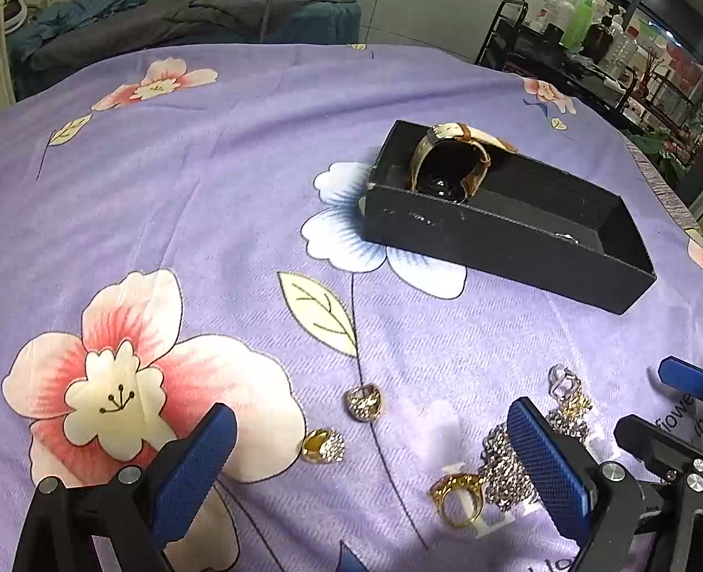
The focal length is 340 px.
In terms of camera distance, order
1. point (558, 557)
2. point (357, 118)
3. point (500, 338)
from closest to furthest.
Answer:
point (558, 557)
point (500, 338)
point (357, 118)

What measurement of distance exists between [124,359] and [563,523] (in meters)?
0.187

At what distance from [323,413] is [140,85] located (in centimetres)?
46.1

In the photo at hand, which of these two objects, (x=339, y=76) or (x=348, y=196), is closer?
(x=348, y=196)

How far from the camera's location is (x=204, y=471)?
0.081 meters

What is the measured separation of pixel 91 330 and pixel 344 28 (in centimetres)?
111.5

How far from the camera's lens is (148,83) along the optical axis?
0.335m

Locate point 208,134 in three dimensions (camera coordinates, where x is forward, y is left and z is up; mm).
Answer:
(225, 110, 116)

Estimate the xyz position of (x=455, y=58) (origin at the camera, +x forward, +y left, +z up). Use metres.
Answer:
(0.464, -0.168, 0.390)

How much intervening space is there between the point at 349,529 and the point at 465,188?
0.739 feet

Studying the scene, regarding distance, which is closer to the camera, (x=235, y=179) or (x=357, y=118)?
(x=235, y=179)

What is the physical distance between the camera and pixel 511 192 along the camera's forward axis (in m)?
0.244

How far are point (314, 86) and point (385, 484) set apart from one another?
1.116 feet

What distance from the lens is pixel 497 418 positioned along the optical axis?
14.4 cm

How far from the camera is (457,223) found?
6.99 inches

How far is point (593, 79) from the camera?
1.847 ft

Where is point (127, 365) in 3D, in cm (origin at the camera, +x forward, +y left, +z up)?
(13.7, 11.1, -3.7)

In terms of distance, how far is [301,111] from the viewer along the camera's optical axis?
260 millimetres

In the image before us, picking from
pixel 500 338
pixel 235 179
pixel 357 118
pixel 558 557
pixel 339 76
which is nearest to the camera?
pixel 558 557

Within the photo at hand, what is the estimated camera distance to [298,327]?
0.165m

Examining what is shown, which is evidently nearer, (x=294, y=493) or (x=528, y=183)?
(x=294, y=493)

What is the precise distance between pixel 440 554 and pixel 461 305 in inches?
5.09

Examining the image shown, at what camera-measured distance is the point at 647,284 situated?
0.157 metres
